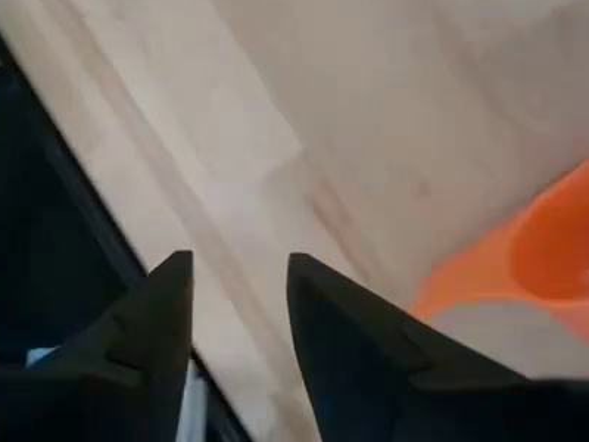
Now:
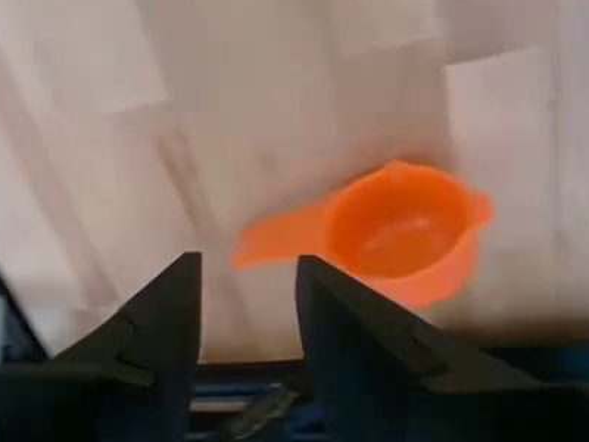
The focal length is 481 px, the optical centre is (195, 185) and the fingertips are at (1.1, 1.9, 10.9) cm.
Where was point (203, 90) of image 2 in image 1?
[336, 131]
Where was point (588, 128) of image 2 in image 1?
out of view
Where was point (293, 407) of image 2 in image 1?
out of view
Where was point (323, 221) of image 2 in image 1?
[507, 247]
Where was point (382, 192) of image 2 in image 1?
[586, 195]
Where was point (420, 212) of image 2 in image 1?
out of view
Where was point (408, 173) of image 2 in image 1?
out of view
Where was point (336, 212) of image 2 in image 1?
[525, 234]
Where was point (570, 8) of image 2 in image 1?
out of view
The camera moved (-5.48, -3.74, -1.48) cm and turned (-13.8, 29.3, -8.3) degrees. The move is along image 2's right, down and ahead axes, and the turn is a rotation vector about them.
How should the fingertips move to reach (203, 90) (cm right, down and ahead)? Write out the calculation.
Match in image 1: (336, 131)
Lens distortion: small
Without the rotation = (336, 131) rotated by (13.8, -29.3, 8.3) degrees = (100, 12)
Shift in x = 100 − 203 = -103 px
Pixels from centre = 100 − 195 = -95 px
Depth = (focal length × move right − pixels from centre × move ahead) ÷ shift = (481 × (-5.48) − (-95) × (-1.48)) ÷ (-103) = (-2635.88 − 140.6) ÷ (-103) = -2776.48 ÷ (-103) = 27.0 cm
Right of the camera = (x − centre x) × depth ÷ focal length = (203 − 195) × 27.0 ÷ 481 = 0.4 cm
Down from the camera = (y − centre y) × depth ÷ focal length = (90 − 185) × 27.0 ÷ 481 = -5.3 cm
From the fingertips = (right, down, depth) − fingertips = (0.4, -5.3, 27.0) − (1.1, 1.9, 10.9) = (-0.7, -7.2, 16.1) cm
Between the fingers? no
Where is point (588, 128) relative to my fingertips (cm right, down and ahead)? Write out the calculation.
Match in image 1: out of view, so can't triangulate
Depth by eye ≈ 23.7 cm
Right of the camera ≈ 19.6 cm
Down from the camera ≈ -2.8 cm
From the fingertips = (right, down, depth) − fingertips = (19.6, -2.8, 23.7) − (1.1, 1.9, 10.9) = (18.5, -4.7, 12.8) cm
Between the fingers? no
